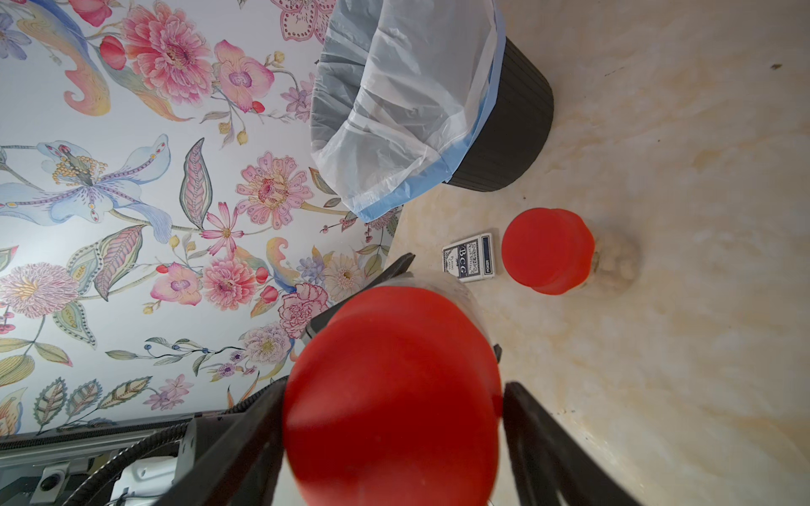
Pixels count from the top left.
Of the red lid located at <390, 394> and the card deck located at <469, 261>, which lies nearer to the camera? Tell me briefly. It's the red lid.
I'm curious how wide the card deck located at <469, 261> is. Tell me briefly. roughly 66 millimeters
